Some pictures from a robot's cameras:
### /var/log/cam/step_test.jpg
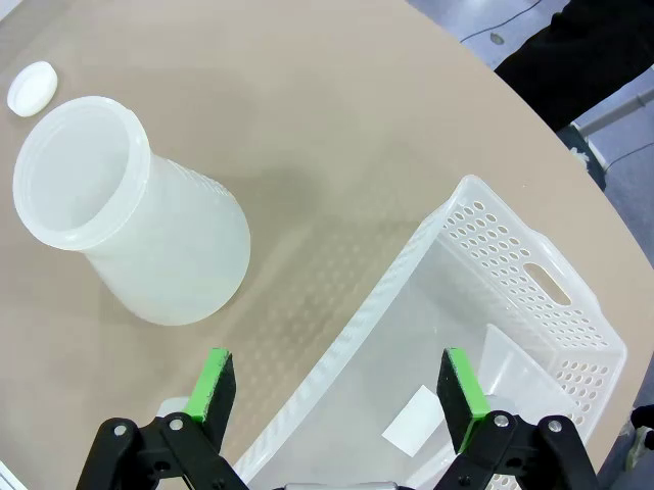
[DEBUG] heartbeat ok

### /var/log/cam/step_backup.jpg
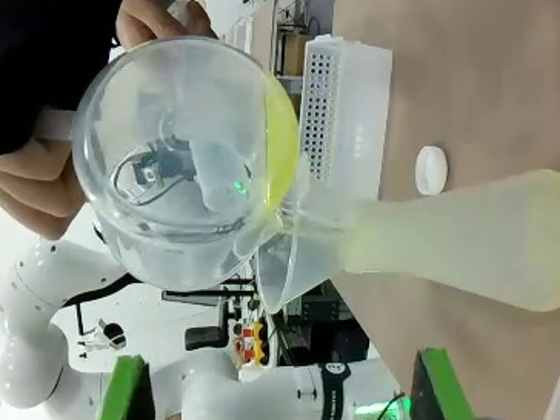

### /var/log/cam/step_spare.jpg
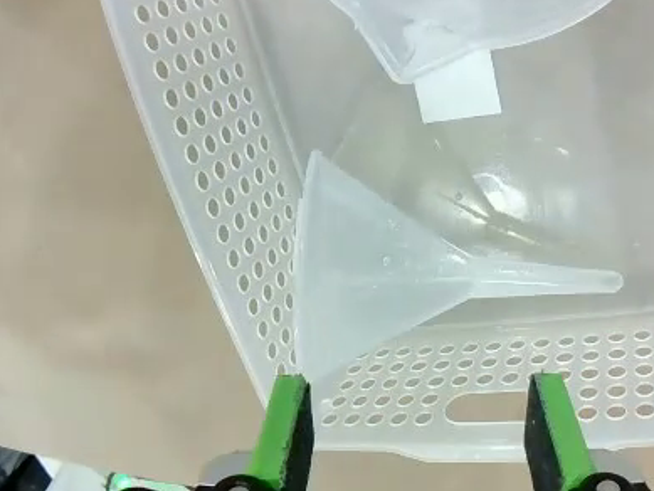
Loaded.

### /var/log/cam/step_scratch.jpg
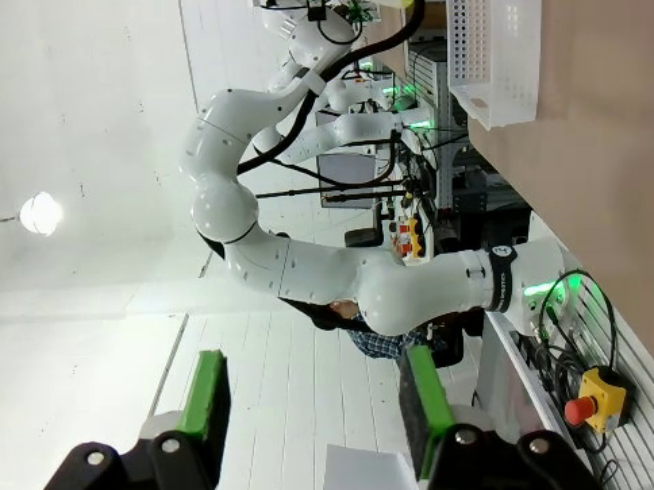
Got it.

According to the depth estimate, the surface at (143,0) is 390 centimetres from the camera.
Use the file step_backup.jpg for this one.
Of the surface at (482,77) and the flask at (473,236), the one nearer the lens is the flask at (473,236).
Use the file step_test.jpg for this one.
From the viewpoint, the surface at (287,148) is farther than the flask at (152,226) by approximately 16 centimetres.
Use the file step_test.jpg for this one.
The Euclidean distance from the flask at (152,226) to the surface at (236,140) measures 17 centimetres.
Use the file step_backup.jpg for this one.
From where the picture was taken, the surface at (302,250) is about 30 centimetres away.
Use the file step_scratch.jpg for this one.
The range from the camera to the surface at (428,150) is 188 centimetres.
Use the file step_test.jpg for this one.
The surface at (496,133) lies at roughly 32 centimetres from the camera.
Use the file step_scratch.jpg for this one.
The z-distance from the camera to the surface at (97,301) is 402 centimetres.
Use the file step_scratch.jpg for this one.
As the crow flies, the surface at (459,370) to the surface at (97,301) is 309 centimetres.
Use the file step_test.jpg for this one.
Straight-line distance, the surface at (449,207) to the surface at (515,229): 5 centimetres.
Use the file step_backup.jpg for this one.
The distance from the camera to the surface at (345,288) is 89 centimetres.
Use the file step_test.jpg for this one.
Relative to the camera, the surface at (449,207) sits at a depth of 21 centimetres.
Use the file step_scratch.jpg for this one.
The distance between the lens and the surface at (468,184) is 215 centimetres.
